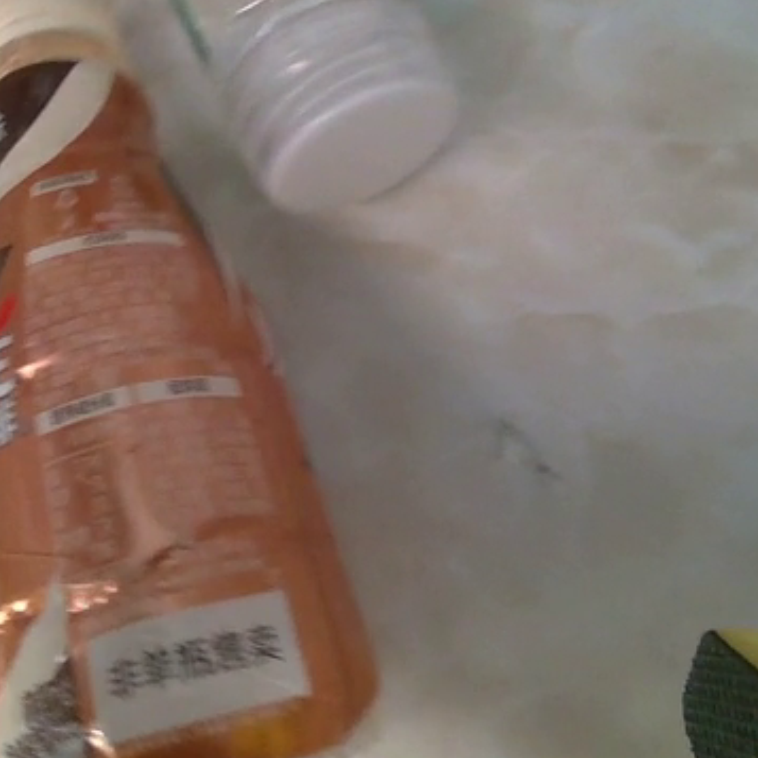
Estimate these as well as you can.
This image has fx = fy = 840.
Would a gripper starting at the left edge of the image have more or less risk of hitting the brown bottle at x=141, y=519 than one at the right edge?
more

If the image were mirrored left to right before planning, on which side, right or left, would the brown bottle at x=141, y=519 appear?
right

